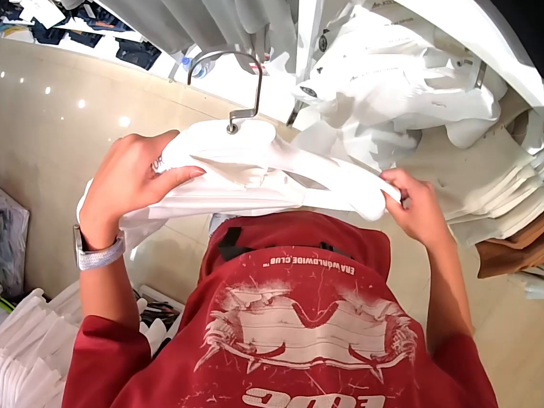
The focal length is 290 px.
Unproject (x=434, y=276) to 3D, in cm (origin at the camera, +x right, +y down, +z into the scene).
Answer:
(24.3, 10.4, 37.7)

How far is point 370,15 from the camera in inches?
19.87

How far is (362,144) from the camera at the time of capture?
1.249 meters

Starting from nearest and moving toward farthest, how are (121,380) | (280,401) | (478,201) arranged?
(280,401), (121,380), (478,201)

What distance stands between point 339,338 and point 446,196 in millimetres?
568

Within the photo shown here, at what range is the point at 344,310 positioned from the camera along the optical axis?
0.283m

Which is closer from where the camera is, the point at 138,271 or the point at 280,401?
the point at 280,401

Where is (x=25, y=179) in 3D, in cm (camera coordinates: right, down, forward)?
(-171.7, -20.8, 148.9)

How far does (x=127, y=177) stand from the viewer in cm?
25.3

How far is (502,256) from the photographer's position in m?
0.664

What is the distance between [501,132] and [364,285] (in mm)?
547

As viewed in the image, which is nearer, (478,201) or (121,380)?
(121,380)

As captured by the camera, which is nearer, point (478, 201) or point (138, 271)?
point (478, 201)

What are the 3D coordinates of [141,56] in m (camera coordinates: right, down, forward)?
(-0.627, -0.735, 1.195)

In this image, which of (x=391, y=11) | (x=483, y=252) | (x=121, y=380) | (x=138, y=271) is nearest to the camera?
(x=121, y=380)

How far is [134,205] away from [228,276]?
0.471 feet

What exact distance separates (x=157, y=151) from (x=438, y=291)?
0.414 meters

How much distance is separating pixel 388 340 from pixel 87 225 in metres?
0.333

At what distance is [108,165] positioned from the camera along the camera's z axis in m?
0.249

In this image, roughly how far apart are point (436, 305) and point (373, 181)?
0.215 metres

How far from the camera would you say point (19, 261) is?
4.961 ft

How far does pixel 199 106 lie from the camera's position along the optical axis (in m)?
1.398

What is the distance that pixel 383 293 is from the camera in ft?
1.115
